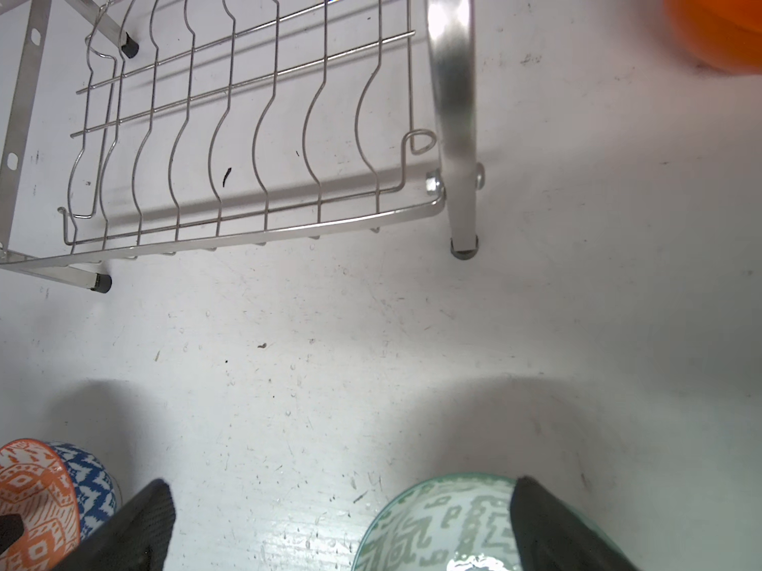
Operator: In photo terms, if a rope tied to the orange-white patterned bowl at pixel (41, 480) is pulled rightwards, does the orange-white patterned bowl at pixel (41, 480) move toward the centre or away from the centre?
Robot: Toward the centre
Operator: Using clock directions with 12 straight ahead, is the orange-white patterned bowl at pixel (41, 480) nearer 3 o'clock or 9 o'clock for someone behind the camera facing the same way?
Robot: 9 o'clock
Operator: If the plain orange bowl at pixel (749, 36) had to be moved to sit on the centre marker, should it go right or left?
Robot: Left
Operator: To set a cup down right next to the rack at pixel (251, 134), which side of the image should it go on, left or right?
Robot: Left
